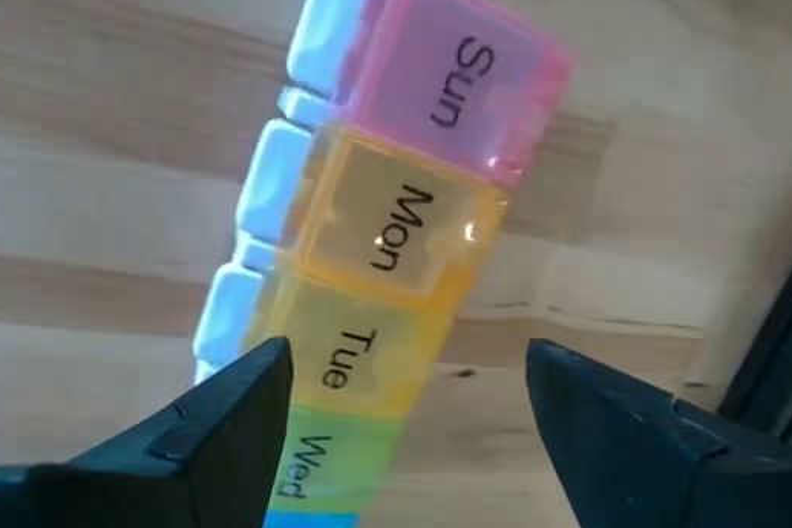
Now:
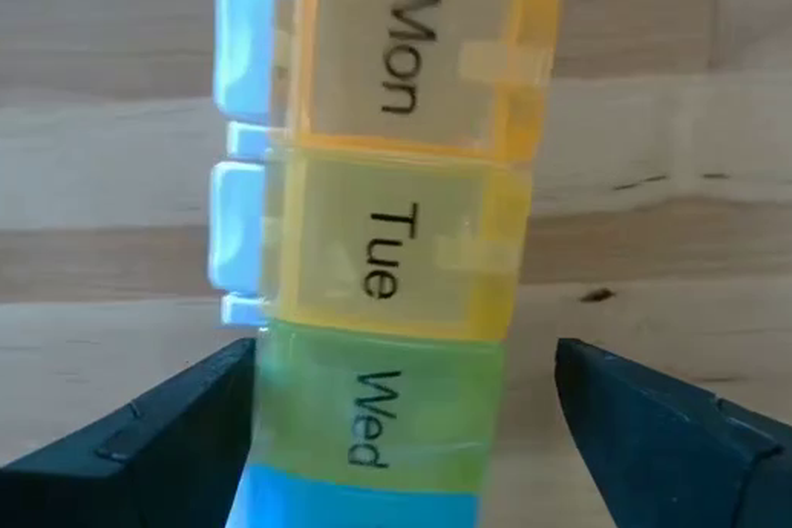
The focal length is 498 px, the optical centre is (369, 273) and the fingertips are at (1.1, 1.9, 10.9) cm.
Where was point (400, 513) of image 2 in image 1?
[306, 527]
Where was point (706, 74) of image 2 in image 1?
[569, 246]
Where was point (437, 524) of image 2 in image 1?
out of view
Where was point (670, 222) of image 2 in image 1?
[522, 333]
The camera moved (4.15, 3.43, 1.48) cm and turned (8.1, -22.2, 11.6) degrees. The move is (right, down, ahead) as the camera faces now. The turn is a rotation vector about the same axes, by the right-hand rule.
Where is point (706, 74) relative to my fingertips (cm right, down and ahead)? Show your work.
In image 1: (569, 246)
Lens distortion: small
Without the rotation = (569, 246) rotated by (-8.1, 22.2, -11.6) degrees = (842, 245)
Shift in y = 245 − 74 = 171 px
Pixels from centre = 245 − 273 = -28 px
Depth = (focal length × move down − pixels from centre × move ahead) / shift = (498 × 3.43 − (-28) × 1.48) / 171 = (1708.14 − (-41.44)) / 171 = 1749.58 / 171 = 10.2 cm
Right of the camera = (x − centre x) × depth / focal length = (706 − 369) × 10.2 / 498 = 6.9 cm
Down from the camera = (y − centre y) × depth / focal length = (74 − 273) × 10.2 / 498 = -4.1 cm
Offset = (right, down, depth) − fingertips = (6.9, -4.1, 10.2) − (1.1, 1.9, 10.9) = (5.8, -6.0, -0.7) cm
Between the fingers? no
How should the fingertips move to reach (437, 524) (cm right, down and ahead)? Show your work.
In image 1: out of view, so can't triangulate
Depth ≈ 9.1 cm
Right of the camera = (x − centre x) × depth / focal length = (437 − 369) × 9.1 / 498 = 1.2 cm
Down from the camera = (y − centre y) × depth / focal length = (524 − 273) × 9.1 / 498 = 4.6 cm
Offset = (right, down, depth) − fingertips = (1.2, 4.6, 9.1) − (1.1, 1.9, 10.9) = (0.1, 2.7, -1.8) cm
Between the fingers? no
